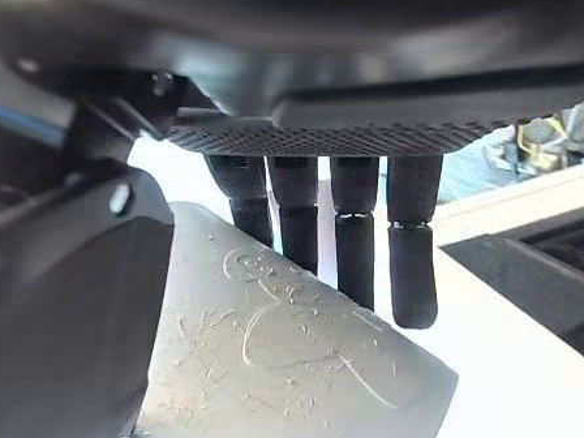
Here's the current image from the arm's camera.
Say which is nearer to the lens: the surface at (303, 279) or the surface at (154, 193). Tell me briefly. The surface at (154, 193) sits closer.
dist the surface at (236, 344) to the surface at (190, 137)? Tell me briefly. roughly 2.1 inches
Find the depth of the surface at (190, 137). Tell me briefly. 3.3 inches.
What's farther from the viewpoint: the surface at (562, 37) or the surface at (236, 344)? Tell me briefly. The surface at (236, 344) lies farther out.
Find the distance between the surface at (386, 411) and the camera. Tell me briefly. Roughly 3.6 inches from the viewpoint.
